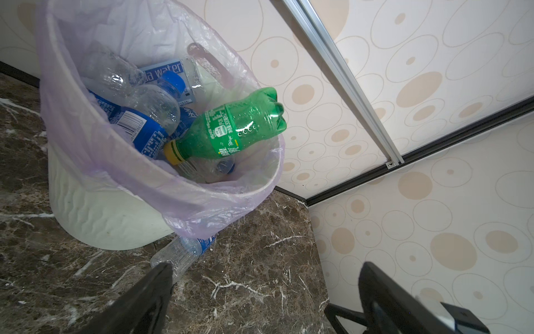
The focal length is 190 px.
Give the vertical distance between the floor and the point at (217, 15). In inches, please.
11.9
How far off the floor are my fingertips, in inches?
13.9
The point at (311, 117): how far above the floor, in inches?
11.4
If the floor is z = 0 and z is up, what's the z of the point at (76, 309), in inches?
0.0
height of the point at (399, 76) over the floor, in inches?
20.1
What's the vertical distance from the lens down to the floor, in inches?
16.8
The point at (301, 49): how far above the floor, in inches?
14.8
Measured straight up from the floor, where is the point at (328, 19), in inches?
17.3
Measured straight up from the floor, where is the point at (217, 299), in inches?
0.0
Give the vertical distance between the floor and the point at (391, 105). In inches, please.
18.6
